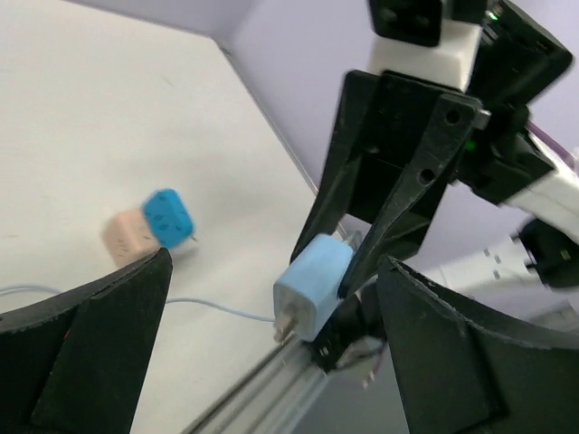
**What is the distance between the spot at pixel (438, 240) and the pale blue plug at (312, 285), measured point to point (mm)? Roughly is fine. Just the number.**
714

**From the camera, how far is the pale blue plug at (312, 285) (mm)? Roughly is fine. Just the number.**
175

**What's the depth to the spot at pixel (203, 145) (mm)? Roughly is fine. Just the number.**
668

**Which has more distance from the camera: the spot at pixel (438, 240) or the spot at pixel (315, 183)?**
spot at pixel (315, 183)

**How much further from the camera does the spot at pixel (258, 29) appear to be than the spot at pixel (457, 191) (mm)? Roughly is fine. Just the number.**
156

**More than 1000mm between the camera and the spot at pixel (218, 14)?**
no

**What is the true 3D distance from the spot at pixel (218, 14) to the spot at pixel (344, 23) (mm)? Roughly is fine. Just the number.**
304

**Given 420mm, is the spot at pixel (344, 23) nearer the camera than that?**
no

